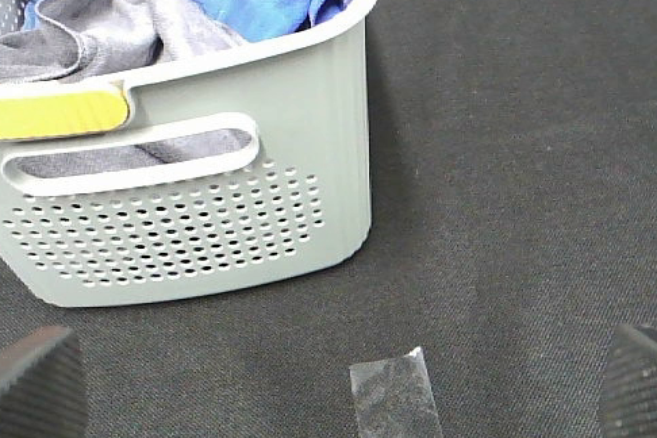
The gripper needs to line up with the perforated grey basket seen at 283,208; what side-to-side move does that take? Left by 3.1 cm.
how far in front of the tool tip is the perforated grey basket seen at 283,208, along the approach 24.8 cm.
